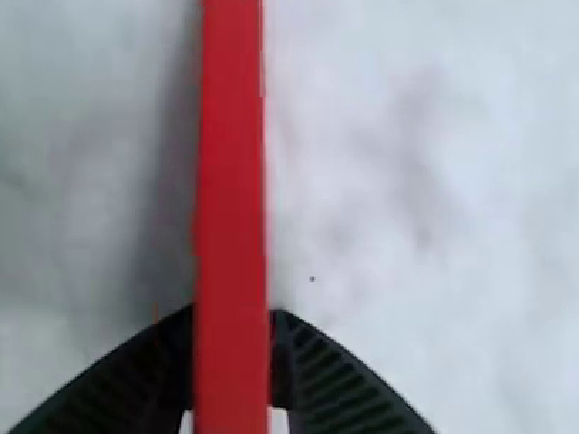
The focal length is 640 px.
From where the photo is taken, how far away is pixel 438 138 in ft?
0.360

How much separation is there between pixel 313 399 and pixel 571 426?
7.0cm

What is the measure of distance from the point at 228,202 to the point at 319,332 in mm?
36

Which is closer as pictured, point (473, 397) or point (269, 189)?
point (269, 189)

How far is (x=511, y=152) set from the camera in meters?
0.111

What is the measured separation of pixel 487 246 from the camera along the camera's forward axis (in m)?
0.120

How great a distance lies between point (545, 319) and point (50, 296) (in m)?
0.095

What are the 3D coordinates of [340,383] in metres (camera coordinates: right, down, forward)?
(0.008, 0.026, 0.104)

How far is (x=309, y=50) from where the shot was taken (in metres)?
0.102

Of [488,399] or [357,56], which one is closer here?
[357,56]

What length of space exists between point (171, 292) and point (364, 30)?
0.059 meters

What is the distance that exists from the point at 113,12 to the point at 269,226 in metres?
0.045

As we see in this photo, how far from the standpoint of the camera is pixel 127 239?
11.7 centimetres

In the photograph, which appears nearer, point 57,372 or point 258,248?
point 258,248

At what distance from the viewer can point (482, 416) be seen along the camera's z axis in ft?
0.456

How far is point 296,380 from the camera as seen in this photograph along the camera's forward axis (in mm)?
104

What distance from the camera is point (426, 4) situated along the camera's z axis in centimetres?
9.9

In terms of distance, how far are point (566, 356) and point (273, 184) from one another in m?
0.068

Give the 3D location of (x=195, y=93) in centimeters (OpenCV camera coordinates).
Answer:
(-1.5, -2.0, 10.5)

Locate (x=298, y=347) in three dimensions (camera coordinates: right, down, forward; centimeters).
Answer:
(0.1, 2.3, 11.4)

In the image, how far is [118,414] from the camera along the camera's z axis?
9.5 cm
